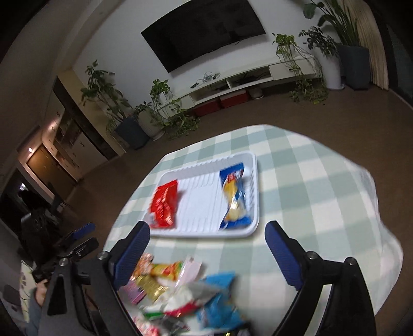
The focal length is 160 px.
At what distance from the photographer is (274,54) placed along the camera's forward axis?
134.0 centimetres

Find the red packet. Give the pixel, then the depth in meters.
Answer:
(164,207), 0.365 meters

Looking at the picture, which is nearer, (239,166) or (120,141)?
(239,166)

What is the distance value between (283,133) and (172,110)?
1865 millimetres

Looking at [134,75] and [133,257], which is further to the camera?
[134,75]

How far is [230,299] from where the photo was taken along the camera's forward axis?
193 mm

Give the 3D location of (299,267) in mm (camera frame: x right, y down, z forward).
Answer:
(46, 45, 60)

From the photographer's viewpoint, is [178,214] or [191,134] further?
[191,134]

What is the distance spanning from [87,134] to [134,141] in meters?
1.42

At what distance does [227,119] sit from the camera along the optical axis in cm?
165.3

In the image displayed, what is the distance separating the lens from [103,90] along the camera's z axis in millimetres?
1882

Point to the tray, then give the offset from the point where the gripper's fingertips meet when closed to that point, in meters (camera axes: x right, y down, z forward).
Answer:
[207,233], offset (-0.001, 0.063, 0.149)

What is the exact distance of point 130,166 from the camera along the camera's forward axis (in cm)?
214.0

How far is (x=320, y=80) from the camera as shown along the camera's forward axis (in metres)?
1.24

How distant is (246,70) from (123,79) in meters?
1.87

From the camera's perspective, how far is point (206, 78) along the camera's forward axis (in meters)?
1.75

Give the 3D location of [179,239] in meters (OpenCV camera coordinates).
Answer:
(-0.060, 0.131, 0.319)

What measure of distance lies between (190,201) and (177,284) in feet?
0.68

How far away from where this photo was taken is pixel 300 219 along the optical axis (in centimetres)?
22.9
